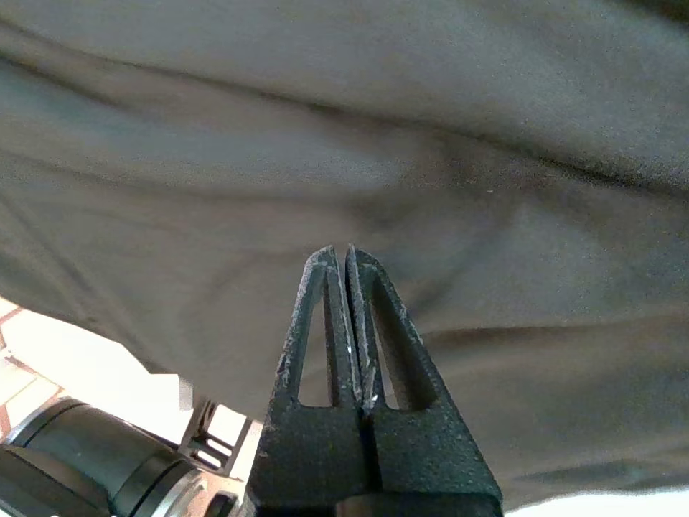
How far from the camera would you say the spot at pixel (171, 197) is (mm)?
161
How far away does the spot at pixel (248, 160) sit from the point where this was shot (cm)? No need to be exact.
14
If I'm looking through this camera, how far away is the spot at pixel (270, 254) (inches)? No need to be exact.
6
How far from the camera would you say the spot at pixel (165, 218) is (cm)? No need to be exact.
17
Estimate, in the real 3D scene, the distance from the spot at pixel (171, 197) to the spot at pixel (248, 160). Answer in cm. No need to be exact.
4
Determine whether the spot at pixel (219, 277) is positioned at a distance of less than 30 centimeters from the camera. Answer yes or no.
Yes.
